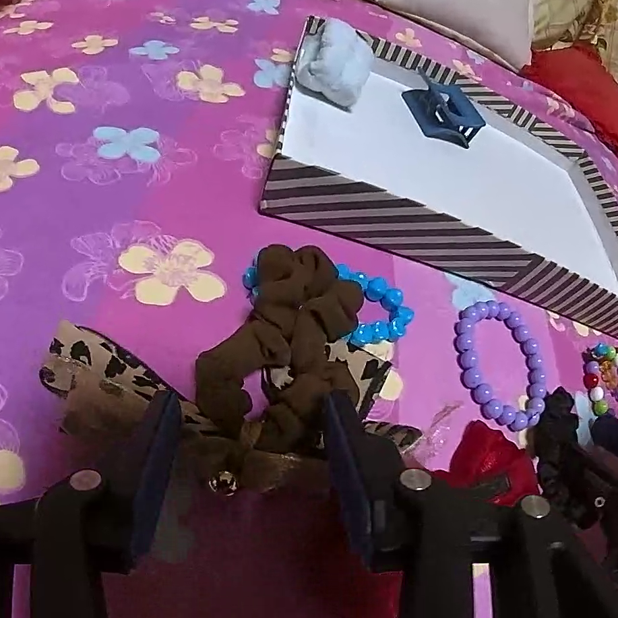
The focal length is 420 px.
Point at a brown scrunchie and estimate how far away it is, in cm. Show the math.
Pixel: (303, 309)
Endpoints: (242, 326), (359, 394)
Apparent span = √((359 - 242)² + (394 - 326)²) = 135 px
Real span ≈ 4.8 cm
Distance = focal length × real span / apparent span = 420 × 4.8 / 135 = 14.9 cm
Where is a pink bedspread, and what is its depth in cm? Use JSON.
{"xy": [85, 181], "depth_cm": 19.2}
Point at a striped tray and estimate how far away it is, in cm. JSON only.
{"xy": [303, 193], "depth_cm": 18.6}
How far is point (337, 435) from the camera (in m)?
0.10
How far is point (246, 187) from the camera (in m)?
0.21
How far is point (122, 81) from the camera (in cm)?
24.3
